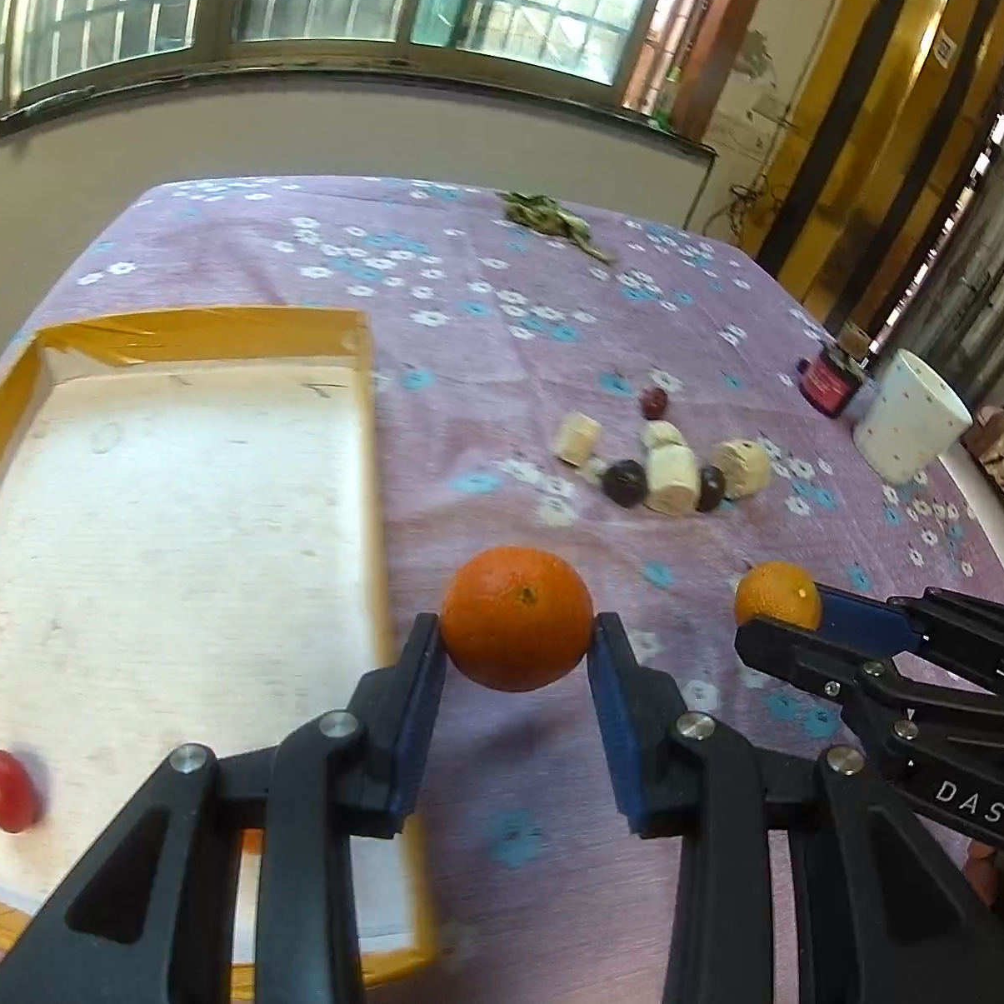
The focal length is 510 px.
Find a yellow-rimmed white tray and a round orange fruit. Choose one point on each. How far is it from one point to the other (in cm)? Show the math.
Yellow-rimmed white tray: at (148, 561), depth ≈ 18.7 cm
Round orange fruit: at (514, 621), depth ≈ 10.4 cm
Offset in the image plane ≈ 16.5 cm
Depth offset = 18.7 − 10.4 = 8.3 cm
Total distance = √(offset in the image plane² + depth offset²) = √(16.5² + 8.3²) = 18.5 cm
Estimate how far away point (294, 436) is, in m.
0.255
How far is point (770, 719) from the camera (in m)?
0.214
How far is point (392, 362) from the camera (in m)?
0.314
